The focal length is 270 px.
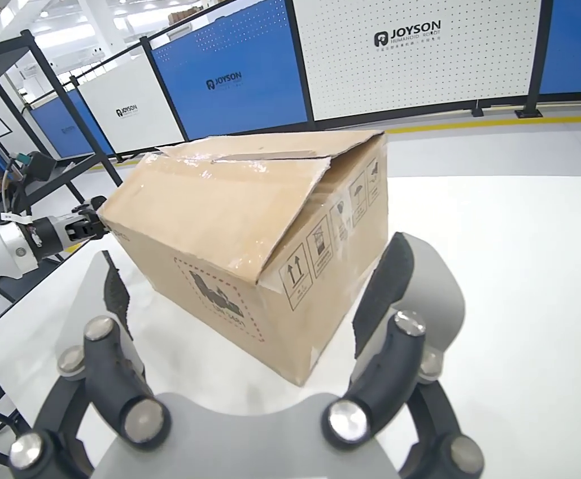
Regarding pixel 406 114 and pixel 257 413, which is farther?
pixel 406 114

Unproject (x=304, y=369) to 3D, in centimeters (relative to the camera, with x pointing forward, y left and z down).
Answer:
(27.7, -1.2, 13.1)

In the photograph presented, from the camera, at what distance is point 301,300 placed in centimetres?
23.7

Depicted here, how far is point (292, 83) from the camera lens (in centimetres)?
224.0

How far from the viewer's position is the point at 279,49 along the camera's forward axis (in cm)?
208.1

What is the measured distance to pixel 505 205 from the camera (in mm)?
411

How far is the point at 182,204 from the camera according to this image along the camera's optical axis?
0.874 ft

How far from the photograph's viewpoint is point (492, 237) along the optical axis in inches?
14.79

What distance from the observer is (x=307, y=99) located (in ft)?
7.54

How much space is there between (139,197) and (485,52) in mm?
2330

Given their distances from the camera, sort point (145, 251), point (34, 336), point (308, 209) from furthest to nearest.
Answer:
point (34, 336) → point (145, 251) → point (308, 209)

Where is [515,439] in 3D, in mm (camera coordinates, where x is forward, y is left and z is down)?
(222, -174, 156)

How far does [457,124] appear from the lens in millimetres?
2009

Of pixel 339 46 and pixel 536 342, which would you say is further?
pixel 339 46

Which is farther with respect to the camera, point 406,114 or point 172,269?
point 406,114

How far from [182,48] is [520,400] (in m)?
3.00

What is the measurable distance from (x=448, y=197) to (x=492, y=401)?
0.973 feet

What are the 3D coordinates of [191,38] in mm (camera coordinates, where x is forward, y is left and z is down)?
(2199, 870, -1743)

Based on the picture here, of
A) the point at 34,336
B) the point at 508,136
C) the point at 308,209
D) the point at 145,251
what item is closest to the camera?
the point at 308,209

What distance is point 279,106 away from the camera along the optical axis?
2.43 m

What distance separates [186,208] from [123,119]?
369.0cm

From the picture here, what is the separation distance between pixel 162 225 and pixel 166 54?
291.9cm

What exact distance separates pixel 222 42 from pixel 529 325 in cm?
267.3
